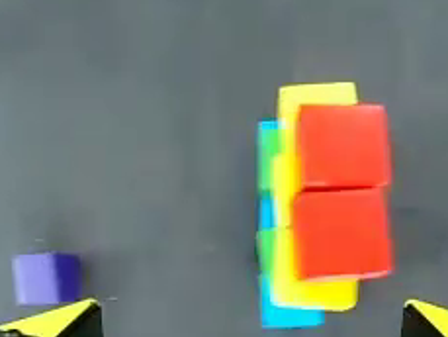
1. The red cube at <343, 138>: how wide? A rough figure will do.
About 32 mm
